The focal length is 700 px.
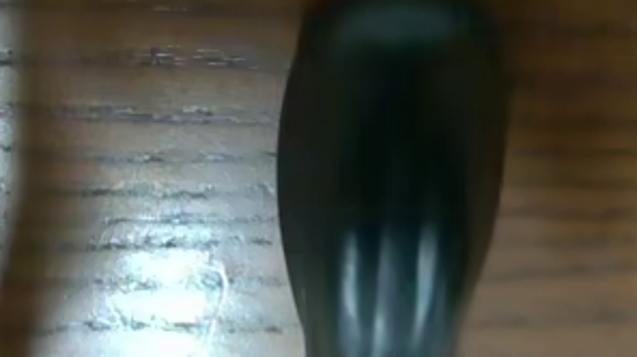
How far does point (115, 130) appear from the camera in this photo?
0.082 m

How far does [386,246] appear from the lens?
7.1cm

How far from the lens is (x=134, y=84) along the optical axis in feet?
0.262

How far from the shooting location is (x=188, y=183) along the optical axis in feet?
0.282

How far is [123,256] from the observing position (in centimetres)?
9.1

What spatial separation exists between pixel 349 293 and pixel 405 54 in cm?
2.5

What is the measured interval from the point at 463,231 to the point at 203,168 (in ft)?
0.105

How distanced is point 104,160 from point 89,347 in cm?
3.0

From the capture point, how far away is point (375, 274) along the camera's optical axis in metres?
0.072

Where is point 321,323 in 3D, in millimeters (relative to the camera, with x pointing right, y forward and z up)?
(0, 77, -16)

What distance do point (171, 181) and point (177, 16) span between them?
2.1 cm

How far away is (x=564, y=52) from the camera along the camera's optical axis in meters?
0.079

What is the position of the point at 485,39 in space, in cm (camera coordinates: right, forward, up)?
(1.8, 7.5, 1.5)

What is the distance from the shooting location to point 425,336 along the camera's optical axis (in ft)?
0.249

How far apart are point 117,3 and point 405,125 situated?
0.112 feet

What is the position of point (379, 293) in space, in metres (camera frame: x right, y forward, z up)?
(0.006, 0.073, -0.012)

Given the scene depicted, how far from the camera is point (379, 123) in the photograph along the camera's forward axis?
69mm

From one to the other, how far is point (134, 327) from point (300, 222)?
3.5 cm
